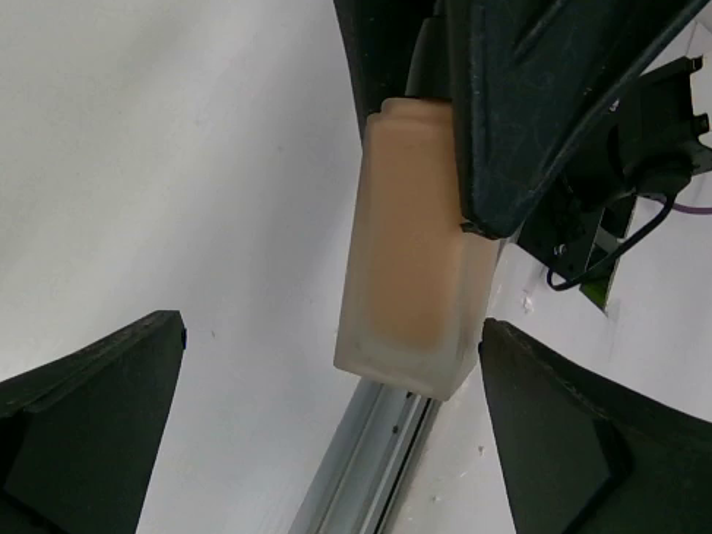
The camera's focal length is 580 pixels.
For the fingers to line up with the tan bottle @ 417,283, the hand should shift 0.022 meters to the right.
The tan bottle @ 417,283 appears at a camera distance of 0.135 meters.
